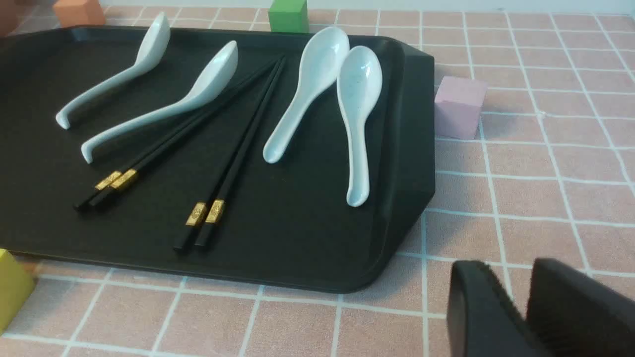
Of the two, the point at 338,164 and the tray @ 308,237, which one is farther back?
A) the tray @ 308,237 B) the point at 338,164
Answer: B
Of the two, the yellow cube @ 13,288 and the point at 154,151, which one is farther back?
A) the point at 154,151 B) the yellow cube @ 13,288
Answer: A
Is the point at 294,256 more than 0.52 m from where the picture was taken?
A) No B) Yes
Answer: A
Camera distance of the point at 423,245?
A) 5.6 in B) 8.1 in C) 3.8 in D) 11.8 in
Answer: D
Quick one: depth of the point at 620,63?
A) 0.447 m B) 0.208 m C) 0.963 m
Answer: A
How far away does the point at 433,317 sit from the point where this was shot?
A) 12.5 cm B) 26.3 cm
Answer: B
